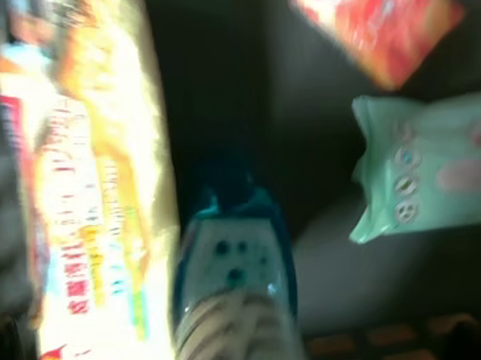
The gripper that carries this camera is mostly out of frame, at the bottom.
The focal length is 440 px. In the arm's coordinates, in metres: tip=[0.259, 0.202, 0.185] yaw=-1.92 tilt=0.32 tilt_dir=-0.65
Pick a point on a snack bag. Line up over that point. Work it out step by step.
Snack bag: at (463, 165)
Spot straight below the gripper: (201, 204)
Offset right in the image ~ 0.140 m
Offset up in the image ~ 0.023 m
Image right, in the arm's axes = (cos(yaw), sin(yaw)) = (cos(-1.92), sin(-1.92)) = (-0.342, -0.940)
Image up, in the arm's axes = (-sin(yaw), cos(yaw)) = (0.940, -0.342)
Move = offset right * image right + offset up * image up = 0.140 * (-0.342, -0.940) + 0.023 * (0.940, -0.342) = (-0.026, -0.139) m
New position = tip + move = (0.259, 0.202) + (-0.026, -0.139) = (0.233, 0.063) m
Distance to move = sqrt((-0.026)**2 + (-0.139)**2) = 0.141 m
Already lined up (within 0.02 m)? 0.141 >= 0.02, so no
